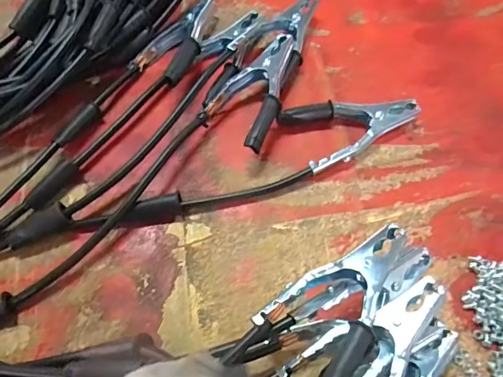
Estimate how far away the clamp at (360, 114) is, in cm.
45.1
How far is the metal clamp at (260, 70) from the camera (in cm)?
46.5
